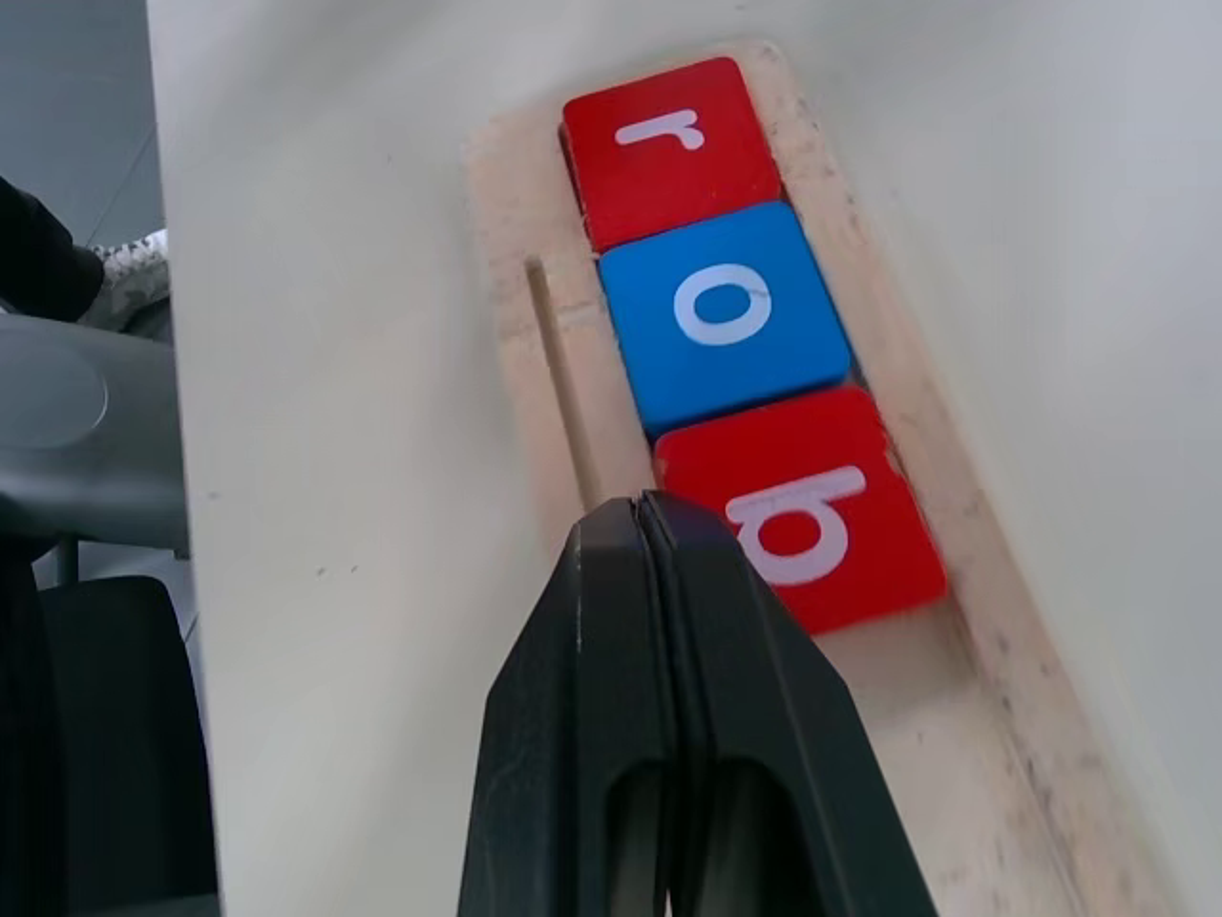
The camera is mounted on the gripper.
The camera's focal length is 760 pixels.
Question: A caption banner slides in from one edge of the photo. From which edge, bottom or top, must it come to cover the red block at [799, 476] before the blue block at [728, 325]?
Answer: bottom

Question: If I poke the red block at [799, 476] on its left side, will it slide toward the centre of the photo?
Answer: no

